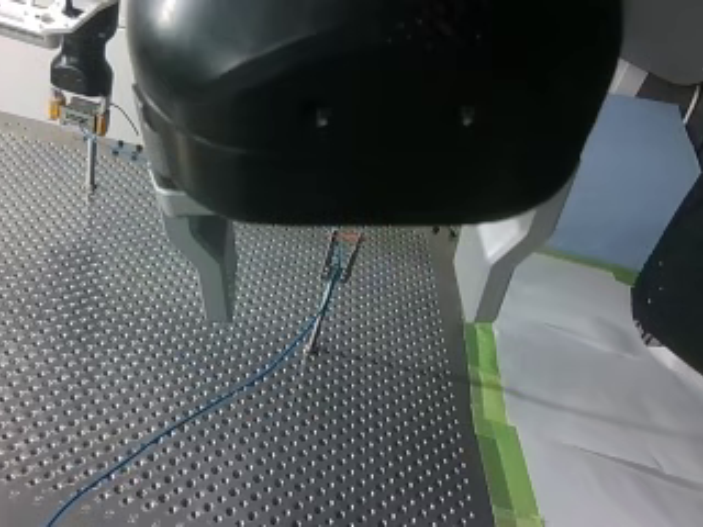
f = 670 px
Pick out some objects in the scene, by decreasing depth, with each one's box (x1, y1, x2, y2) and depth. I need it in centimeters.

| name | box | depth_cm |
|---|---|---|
| green tape | [538, 248, 639, 285] | 114.4 |
| green tape | [464, 325, 543, 527] | 68.5 |

